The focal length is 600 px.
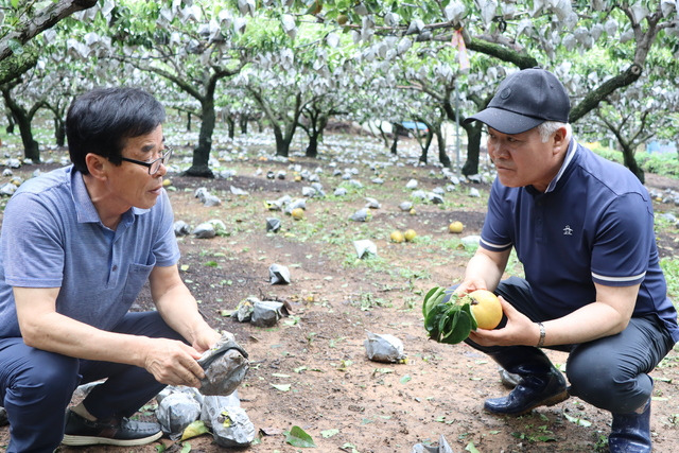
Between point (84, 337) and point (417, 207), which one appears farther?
point (417, 207)

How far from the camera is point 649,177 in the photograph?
23969mm

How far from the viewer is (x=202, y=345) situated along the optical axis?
242cm

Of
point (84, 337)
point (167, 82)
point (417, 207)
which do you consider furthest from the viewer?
point (167, 82)

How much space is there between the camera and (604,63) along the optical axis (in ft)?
43.4

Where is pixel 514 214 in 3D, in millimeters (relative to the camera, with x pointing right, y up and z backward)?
(814, 54, -2781)

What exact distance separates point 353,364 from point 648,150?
40592mm

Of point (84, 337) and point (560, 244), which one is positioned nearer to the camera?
point (84, 337)

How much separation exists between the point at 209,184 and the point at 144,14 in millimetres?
3954

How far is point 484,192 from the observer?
1310 centimetres

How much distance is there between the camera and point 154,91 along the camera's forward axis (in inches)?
859

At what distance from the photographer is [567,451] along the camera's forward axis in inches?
106

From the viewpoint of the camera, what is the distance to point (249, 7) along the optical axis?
199 inches

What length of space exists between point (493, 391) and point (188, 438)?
169 centimetres

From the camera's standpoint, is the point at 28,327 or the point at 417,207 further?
the point at 417,207

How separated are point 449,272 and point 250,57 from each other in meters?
6.25

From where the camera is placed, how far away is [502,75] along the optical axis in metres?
12.1

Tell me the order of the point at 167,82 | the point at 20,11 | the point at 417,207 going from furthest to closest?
the point at 167,82, the point at 417,207, the point at 20,11

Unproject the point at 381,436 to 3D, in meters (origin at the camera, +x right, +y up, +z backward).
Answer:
(0.20, -1.00, -2.84)

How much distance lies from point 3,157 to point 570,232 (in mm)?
17630

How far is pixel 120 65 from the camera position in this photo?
1170 cm

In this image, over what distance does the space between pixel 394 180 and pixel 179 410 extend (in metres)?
11.9

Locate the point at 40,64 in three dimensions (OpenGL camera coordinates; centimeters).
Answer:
(-562, 305, -1122)
